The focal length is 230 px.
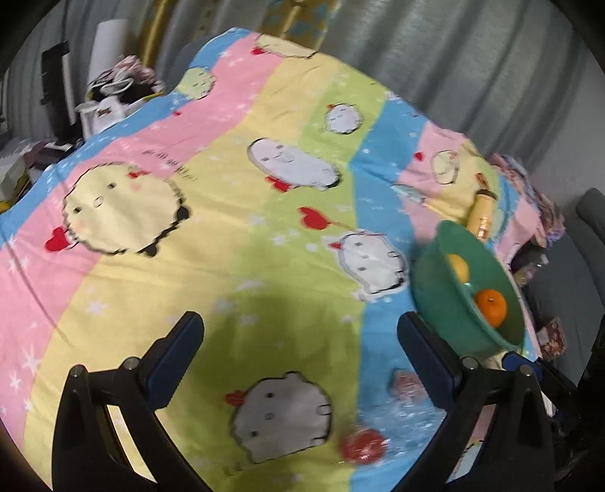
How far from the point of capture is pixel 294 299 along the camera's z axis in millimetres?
200

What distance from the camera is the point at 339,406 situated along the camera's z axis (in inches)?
5.78

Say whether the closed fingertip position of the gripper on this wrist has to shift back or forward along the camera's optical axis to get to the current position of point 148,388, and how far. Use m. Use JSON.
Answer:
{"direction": "back", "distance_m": 0.078}

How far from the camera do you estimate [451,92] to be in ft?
2.26

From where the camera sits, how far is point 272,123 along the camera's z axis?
0.43 metres

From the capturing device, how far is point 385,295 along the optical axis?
24.4 centimetres

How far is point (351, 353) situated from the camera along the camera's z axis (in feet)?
0.60

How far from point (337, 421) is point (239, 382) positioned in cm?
7.9

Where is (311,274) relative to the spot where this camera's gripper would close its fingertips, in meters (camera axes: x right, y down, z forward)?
(0.008, -0.009, 0.096)

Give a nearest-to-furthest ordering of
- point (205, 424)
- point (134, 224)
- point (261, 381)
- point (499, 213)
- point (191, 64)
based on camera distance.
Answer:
point (205, 424) < point (261, 381) < point (134, 224) < point (191, 64) < point (499, 213)

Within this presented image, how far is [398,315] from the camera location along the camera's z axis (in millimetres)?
231

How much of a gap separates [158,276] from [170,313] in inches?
1.31

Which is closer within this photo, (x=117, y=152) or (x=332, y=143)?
(x=117, y=152)

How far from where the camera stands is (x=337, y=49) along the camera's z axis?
61.7cm

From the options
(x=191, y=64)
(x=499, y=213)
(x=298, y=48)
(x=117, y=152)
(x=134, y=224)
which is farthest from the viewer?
(x=499, y=213)

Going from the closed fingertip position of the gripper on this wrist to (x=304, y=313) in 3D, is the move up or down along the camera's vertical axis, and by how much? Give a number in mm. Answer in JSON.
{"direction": "down", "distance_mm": 22}

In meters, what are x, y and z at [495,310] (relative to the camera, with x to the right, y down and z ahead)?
(0.273, 0.090, 0.237)

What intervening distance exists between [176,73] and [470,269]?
0.72 m

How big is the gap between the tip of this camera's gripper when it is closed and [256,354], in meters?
0.06

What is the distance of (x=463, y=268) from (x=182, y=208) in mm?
362

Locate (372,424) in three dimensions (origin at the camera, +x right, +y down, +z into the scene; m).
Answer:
(0.055, 0.142, 0.141)

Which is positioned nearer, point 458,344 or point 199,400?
point 199,400

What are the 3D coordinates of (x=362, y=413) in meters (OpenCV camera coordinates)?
(0.047, 0.133, 0.147)

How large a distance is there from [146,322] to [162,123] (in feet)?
1.11

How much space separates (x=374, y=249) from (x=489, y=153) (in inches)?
45.31

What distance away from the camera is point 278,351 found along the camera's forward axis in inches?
6.43

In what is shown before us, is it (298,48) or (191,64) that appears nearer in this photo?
(191,64)
